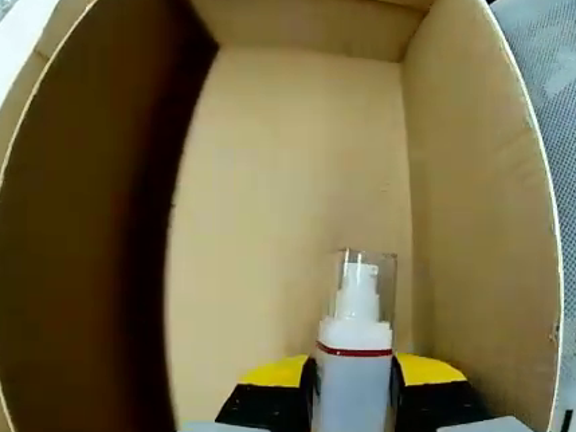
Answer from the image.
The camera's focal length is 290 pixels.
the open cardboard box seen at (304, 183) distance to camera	14 cm
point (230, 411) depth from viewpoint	7 cm
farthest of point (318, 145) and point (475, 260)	point (318, 145)
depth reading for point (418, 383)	7 cm
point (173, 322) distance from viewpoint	12 cm
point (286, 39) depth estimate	15 cm
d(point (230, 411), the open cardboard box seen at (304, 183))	10 cm
